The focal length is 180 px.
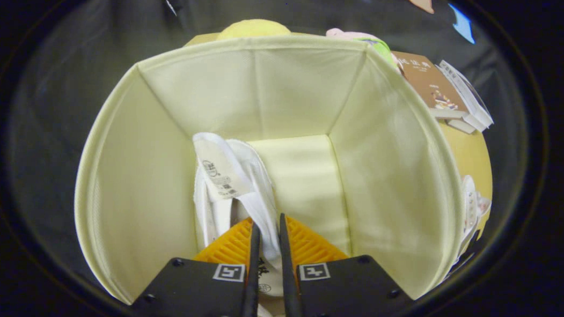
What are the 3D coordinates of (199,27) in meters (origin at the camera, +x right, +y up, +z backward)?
(-0.355, 0.665, -0.495)

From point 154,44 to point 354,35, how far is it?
2.439 ft

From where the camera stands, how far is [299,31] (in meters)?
0.553

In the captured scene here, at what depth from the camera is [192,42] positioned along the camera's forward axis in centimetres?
44.8

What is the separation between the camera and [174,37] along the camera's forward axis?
0.490 meters

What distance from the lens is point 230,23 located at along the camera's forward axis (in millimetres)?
500

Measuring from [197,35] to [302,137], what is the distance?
0.699m

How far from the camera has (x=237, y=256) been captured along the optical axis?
80mm

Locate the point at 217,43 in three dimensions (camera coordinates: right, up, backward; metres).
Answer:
(-0.049, 0.102, -0.101)

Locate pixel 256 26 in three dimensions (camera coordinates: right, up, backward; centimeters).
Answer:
(-4.6, 30.4, -25.2)

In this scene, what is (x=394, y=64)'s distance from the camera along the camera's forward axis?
0.235 meters

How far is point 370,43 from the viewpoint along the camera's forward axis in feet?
0.730

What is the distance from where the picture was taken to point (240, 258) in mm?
78

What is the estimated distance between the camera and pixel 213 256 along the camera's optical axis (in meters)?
0.076
